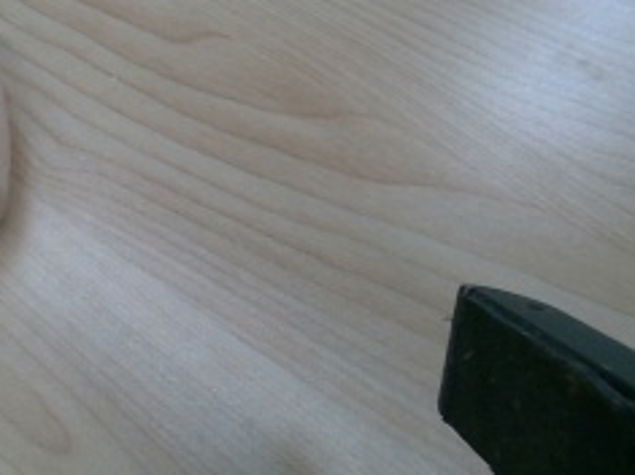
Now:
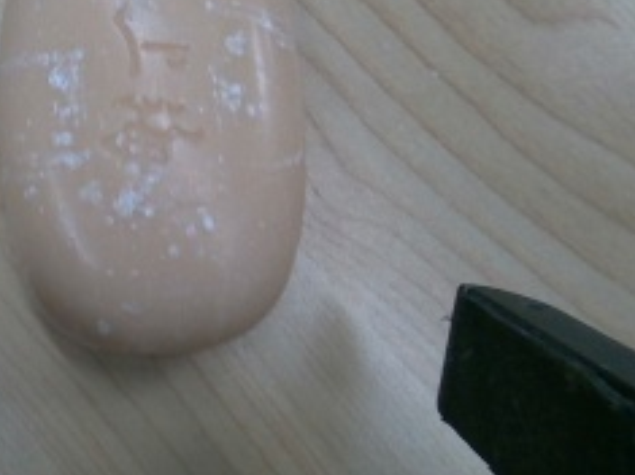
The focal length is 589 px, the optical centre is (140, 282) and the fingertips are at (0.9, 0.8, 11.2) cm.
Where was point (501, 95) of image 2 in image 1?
[162, 84]
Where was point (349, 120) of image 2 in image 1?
[59, 113]
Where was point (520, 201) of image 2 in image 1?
[187, 140]
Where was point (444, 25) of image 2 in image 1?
[116, 52]
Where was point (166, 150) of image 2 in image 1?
out of view
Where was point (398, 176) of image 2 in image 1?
[98, 140]
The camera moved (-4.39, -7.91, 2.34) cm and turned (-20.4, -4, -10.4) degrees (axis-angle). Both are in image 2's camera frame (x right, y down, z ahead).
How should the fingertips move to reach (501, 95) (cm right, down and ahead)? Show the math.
Match in image 1: (162, 84)
Lens distortion: small
Corrected for the turn = (162, 84) rotated by (20.4, 4, 10.4) degrees = (278, -182)
Parallax in y = -182 - 95 = -277 px
Pixels from centre = -182 - 282 = -464 px
Depth = (focal length × move down - pixels from centre × move ahead) / parallax = (589 × (-7.91) - (-464) × 2.34) / (-277) = (-4658.99 - (-1085.76)) / (-277) = -3573.23 / (-277) = 12.9 cm
Right of the camera = (x - centre x) × depth / focal length = (501 - 140) × 12.9 / 589 = 7.9 cm
Down from the camera = (y - centre y) × depth / focal length = (95 - 282) × 12.9 / 589 = -4.1 cm
From the fingertips = (right, down, depth) - fingertips = (7.9, -4.1, 12.9) - (0.9, 0.8, 11.2) = (7.0, -4.9, 1.7) cm
Between the fingers? no
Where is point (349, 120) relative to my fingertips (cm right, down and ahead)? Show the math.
Match in image 1: (59, 113)
Lens distortion: small
Corrected for the turn = (59, 113) rotated by (20.4, 4, 10.4) degrees = (148, -161)
Parallax in y = -161 - 120 = -281 px
Pixels from centre = -161 - 282 = -443 px
Depth = (focal length × move down - pixels from centre × move ahead) / parallax = (589 × (-7.91) - (-443) × 2.34) / (-281) = (-4658.99 - (-1036.62)) / (-281) = -3622.37 / (-281) = 12.9 cm
Right of the camera = (x - centre x) × depth / focal length = (349 - 140) × 12.9 / 589 = 4.6 cm
Down from the camera = (y - centre y) × depth / focal length = (120 - 282) × 12.9 / 589 = -3.5 cm
From the fingertips = (right, down, depth) - fingertips = (4.6, -3.5, 12.9) - (0.9, 0.8, 11.2) = (3.7, -4.3, 1.7) cm
Between the fingers? no
